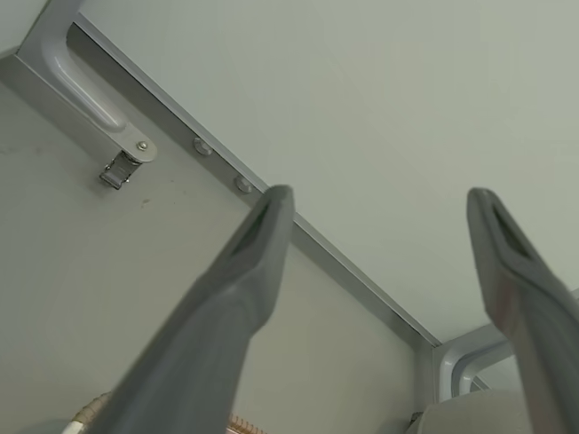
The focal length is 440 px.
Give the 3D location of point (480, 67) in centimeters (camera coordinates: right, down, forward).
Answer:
(27.1, -21.2, 55.9)

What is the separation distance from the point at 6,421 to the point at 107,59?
21.15 inches

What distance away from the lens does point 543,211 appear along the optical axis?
0.68 meters

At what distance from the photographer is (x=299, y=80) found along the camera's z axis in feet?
2.10

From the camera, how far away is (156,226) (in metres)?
0.69

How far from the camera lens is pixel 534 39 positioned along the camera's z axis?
0.51m

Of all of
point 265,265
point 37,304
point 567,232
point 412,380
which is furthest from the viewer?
point 412,380

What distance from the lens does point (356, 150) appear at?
27.25 inches

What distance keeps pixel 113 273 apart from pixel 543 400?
610mm

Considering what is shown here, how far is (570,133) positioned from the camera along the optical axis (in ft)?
1.92

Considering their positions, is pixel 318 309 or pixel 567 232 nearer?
pixel 567 232

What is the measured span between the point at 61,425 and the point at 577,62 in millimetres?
758

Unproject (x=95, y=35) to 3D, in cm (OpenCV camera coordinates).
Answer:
(-29.0, -27.5, 68.0)

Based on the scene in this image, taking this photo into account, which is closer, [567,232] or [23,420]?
[23,420]

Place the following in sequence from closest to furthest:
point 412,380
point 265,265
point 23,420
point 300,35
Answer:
point 265,265, point 23,420, point 300,35, point 412,380

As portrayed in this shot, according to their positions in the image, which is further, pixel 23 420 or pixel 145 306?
pixel 145 306

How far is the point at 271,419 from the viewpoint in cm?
66.6

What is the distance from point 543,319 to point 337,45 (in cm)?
59.0

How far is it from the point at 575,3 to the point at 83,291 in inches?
28.20

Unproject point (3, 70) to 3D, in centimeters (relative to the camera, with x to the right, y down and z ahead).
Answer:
(-38.4, -20.1, 63.0)

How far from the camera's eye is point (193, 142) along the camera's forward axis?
0.82 meters

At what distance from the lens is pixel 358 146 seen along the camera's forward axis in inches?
27.05

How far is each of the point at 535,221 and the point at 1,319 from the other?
757 mm
